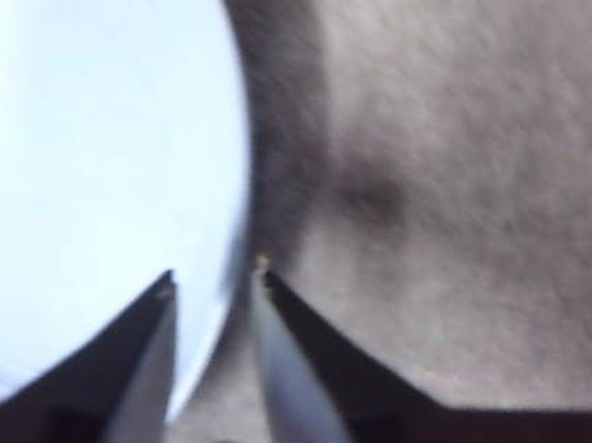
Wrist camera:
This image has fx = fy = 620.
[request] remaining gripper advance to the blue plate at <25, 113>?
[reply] roughly 10.0cm
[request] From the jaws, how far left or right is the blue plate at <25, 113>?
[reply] 6.5cm left
